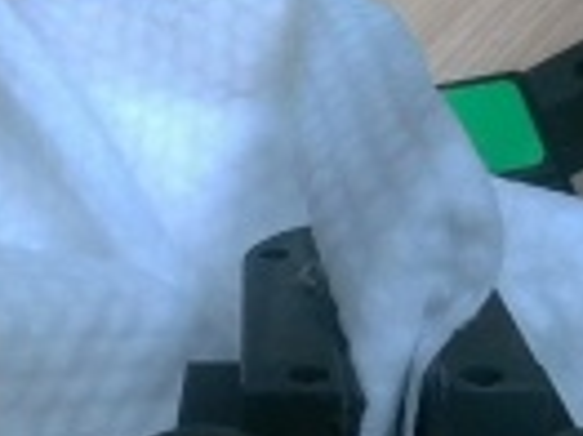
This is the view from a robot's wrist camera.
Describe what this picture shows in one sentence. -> A crumpled white wipe or cloth is bunched between the dark jaws of a gripper, with a black object with a green patch and part of a light wood-look surface behind it.
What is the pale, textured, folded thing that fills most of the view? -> It is a white wipe or cloth.
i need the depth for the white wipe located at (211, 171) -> About 117 millimetres.
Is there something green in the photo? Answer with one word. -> Yes
